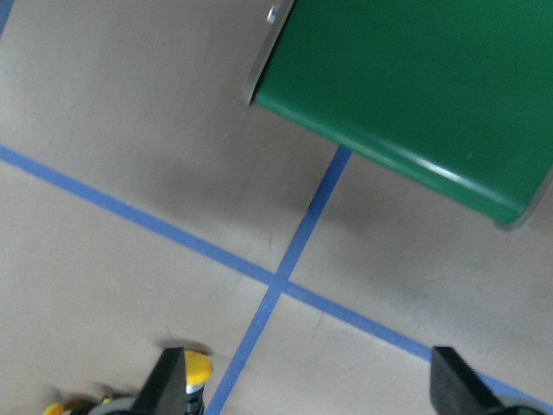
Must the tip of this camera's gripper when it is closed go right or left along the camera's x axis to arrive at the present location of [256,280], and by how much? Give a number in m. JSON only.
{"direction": "left", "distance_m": 0.029}

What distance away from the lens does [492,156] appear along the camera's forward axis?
0.643 ft

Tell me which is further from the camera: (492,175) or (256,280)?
(256,280)

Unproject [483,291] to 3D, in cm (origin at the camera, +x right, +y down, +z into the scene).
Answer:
(14.3, 6.0, 28.2)

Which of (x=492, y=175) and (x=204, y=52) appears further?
(x=204, y=52)

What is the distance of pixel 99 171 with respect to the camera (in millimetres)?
267

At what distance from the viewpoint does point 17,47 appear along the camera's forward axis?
0.840 feet

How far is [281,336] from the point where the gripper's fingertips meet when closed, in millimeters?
128

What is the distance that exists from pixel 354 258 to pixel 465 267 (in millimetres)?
78

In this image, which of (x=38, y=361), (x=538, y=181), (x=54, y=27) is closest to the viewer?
(x=538, y=181)

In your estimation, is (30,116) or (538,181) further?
(30,116)

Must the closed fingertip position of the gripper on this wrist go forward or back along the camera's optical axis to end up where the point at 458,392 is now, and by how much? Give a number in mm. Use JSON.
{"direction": "back", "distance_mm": 38}

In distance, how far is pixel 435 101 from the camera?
19.2 cm

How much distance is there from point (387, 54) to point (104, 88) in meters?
0.180

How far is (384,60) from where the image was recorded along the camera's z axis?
19.0cm

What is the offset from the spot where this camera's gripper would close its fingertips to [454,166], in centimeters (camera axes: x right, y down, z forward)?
(7.4, -7.9, 3.6)

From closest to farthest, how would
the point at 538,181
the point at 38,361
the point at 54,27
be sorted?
the point at 538,181, the point at 54,27, the point at 38,361

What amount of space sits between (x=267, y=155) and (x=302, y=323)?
0.121 meters

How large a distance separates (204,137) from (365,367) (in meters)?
0.198

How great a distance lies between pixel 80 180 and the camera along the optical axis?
26.8cm

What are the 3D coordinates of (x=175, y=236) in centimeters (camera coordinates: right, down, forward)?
(-7.1, 2.0, 27.3)

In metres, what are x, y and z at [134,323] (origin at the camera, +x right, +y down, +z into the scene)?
(-0.103, 0.082, 0.281)

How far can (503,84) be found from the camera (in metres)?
0.191

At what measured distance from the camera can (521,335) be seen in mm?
287

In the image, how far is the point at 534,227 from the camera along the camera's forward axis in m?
0.276

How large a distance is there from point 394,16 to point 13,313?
305 mm

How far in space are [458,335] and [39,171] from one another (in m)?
0.311
